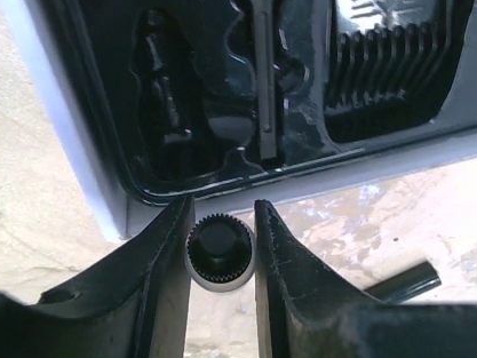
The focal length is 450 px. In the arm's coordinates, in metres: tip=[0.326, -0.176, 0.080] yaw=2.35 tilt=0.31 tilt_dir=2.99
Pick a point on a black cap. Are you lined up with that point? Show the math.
Black cap: pixel (220, 243)
Spot straight below the gripper: (216, 178)
Offset right in the image: about -0.006 m
Offset up in the image: about 0.016 m (as if seen from straight overhead; perspective puts the point's pixel below the landing spot)
Image right, in the arm's axes = (cos(yaw), sin(yaw)) = (cos(2.35), sin(2.35)) = (-0.703, 0.711)
Image up, in the arm's axes = (-sin(yaw), cos(yaw)) = (-0.711, -0.703)
Move = offset right * image right + offset up * image up = -0.006 * (-0.703, 0.711) + 0.016 * (-0.711, -0.703) = (-0.007, -0.016) m
Target = tip + move = (0.326, -0.176) + (-0.007, -0.016) = (0.319, -0.192) m
Distance to move = sqrt((-0.007)^2 + (-0.016)^2) = 0.017 m
Lined up (within 0.02 m)? 0.017 < 0.02, so yes
